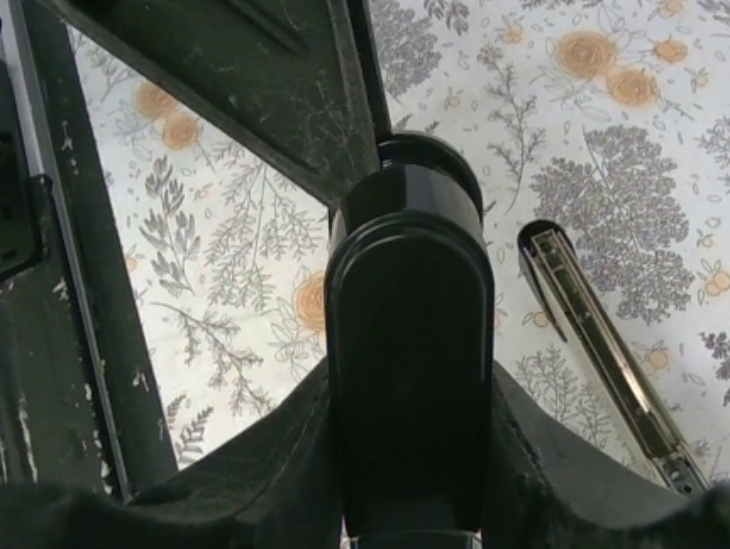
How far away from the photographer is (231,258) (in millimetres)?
431

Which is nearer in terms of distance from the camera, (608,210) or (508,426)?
(508,426)

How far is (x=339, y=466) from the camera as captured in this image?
12.7cm

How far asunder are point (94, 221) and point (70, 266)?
3.6cm

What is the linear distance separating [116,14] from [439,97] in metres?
0.33

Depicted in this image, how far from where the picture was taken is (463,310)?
10.7cm

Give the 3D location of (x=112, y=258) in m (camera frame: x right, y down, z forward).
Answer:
(-0.167, -0.010, 0.454)

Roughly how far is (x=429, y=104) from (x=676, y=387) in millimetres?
238

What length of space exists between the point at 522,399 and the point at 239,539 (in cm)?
6.4

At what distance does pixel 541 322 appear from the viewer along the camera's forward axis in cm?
37.0

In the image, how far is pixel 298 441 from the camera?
3.80 inches

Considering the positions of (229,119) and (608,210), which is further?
(608,210)

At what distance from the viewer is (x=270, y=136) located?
146 millimetres

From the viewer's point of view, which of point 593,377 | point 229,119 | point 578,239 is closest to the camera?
point 229,119

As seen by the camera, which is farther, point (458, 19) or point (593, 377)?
point (458, 19)

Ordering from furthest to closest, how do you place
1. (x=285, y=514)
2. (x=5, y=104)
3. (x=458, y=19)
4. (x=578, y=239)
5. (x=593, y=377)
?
(x=5, y=104) → (x=458, y=19) → (x=578, y=239) → (x=593, y=377) → (x=285, y=514)

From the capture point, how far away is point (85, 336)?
0.43m

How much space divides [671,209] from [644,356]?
9.3 cm

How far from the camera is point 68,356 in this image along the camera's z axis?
0.42 metres

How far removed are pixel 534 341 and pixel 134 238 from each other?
0.27 meters

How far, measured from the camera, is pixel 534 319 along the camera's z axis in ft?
1.22

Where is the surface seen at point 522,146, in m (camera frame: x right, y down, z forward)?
(0.100, -0.081, 0.418)

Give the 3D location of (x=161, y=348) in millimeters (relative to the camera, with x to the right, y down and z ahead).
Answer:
(-124, 45, 415)
